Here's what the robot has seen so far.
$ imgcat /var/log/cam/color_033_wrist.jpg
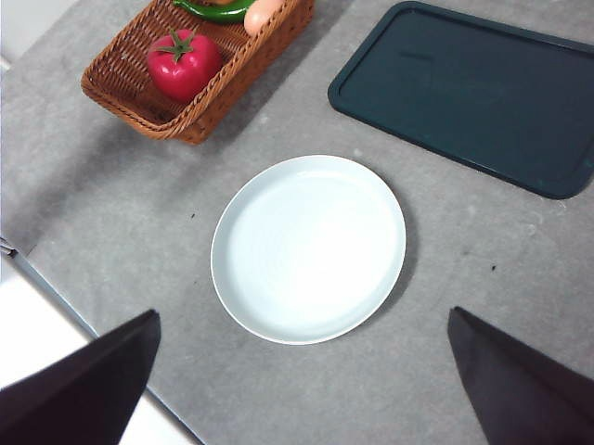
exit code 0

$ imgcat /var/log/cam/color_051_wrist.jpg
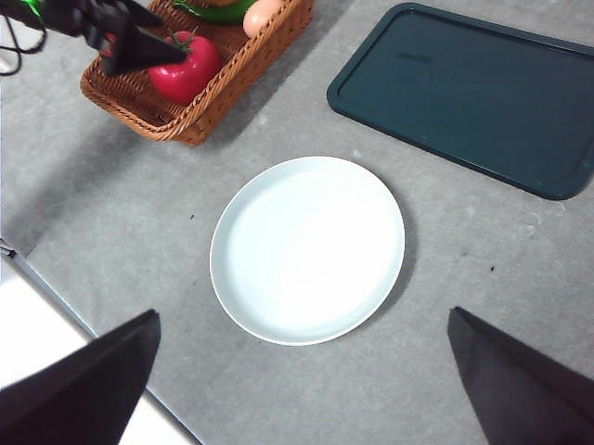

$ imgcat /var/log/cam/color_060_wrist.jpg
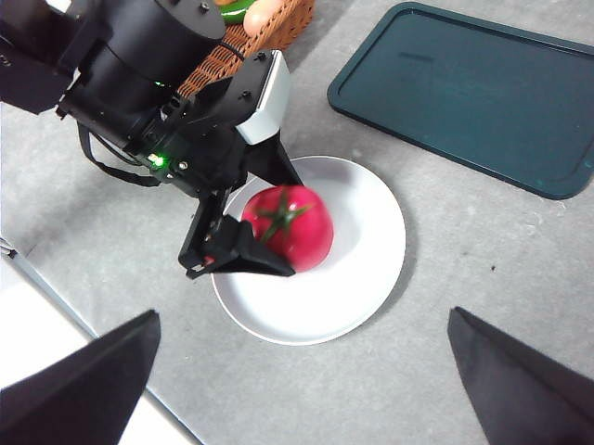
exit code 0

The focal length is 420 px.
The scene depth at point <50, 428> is 0.078 m.
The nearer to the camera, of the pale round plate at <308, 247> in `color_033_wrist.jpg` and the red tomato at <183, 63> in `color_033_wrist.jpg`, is the pale round plate.
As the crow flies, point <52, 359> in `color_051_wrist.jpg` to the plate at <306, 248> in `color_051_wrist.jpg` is 0.284 m.
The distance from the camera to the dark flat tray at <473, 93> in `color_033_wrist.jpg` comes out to 0.416 m.
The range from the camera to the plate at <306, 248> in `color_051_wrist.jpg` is 0.396 m.
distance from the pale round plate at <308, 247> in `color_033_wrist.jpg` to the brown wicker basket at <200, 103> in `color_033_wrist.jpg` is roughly 0.190 m
